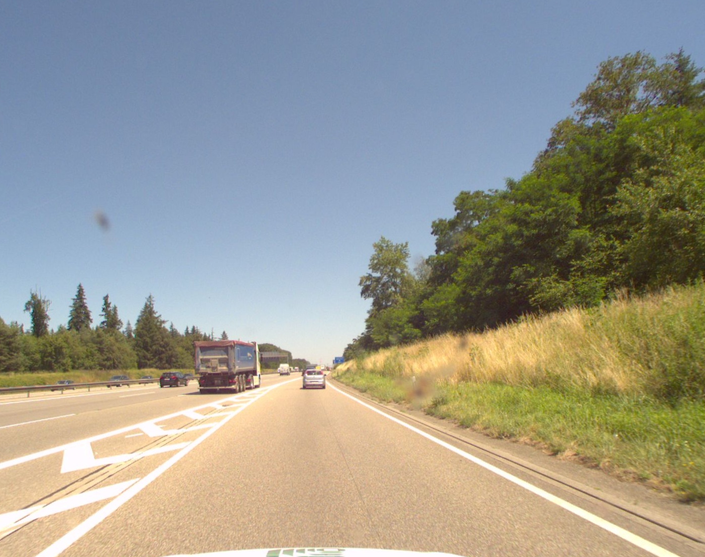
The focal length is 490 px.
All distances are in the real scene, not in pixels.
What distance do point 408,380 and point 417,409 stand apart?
7.39m

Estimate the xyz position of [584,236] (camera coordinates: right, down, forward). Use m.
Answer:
(11.22, -1.80, 26.10)

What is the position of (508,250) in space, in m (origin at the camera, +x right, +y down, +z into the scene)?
(8.44, -1.31, 28.79)

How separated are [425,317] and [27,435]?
137ft

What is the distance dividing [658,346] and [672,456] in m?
4.33

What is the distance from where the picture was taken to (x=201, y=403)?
19.2m

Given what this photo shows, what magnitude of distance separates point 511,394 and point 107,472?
9947mm

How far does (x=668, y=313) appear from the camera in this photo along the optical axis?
1079 centimetres

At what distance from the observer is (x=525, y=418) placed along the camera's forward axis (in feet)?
33.9

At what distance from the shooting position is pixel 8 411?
54.3 feet

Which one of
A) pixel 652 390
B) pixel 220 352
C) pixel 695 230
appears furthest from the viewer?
pixel 220 352

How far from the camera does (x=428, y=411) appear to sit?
14803mm

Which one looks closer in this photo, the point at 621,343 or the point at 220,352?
the point at 621,343

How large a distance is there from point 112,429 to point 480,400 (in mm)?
9715

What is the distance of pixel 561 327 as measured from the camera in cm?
1480

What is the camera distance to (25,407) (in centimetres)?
1867

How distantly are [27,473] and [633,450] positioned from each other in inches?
340

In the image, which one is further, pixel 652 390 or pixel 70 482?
pixel 652 390

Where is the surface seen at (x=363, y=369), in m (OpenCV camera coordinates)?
(0.79, 7.89, 41.96)

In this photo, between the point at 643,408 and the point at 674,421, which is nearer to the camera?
the point at 674,421

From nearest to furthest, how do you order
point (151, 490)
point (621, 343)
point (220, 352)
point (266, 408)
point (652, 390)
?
point (151, 490), point (652, 390), point (621, 343), point (266, 408), point (220, 352)

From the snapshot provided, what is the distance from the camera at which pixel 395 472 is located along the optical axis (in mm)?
6470

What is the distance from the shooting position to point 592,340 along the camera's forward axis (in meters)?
12.9
